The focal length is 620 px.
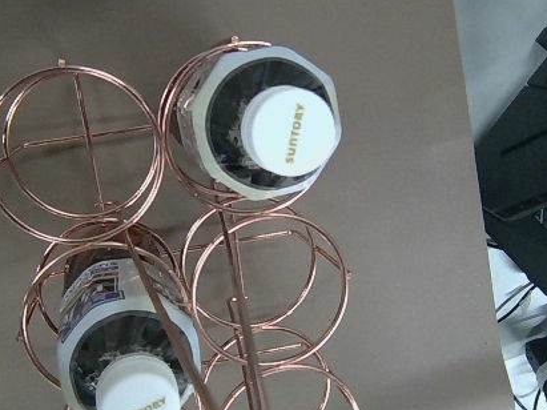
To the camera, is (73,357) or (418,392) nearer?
(73,357)

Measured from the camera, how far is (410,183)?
1.555 feet

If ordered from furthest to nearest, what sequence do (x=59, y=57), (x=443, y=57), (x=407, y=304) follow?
1. (x=407, y=304)
2. (x=443, y=57)
3. (x=59, y=57)

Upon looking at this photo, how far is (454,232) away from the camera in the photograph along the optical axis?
49.4 cm

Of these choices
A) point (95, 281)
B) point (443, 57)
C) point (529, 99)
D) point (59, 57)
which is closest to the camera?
point (95, 281)

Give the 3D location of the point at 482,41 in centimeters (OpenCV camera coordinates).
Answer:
(18.2, -14.2, 55.9)

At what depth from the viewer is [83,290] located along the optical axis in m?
0.30

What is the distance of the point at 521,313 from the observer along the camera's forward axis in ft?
2.15

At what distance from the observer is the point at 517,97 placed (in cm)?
55.4

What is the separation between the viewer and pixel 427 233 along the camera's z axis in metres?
0.49

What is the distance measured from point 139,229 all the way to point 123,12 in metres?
0.14

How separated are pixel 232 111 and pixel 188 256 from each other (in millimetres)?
218

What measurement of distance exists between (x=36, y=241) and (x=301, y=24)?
23.7 cm

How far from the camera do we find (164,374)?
0.24 metres

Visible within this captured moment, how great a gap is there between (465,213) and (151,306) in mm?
301

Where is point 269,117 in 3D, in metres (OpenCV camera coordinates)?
(-0.002, -0.033, 0.235)

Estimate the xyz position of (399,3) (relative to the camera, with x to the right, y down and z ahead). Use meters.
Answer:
(0.086, -0.137, 0.434)

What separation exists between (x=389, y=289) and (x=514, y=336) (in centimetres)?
24.2

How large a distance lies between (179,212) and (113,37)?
12.7cm

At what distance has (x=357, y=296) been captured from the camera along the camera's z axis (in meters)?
0.49

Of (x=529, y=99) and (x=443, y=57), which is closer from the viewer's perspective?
(x=443, y=57)

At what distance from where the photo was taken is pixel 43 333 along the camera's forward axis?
0.45 m
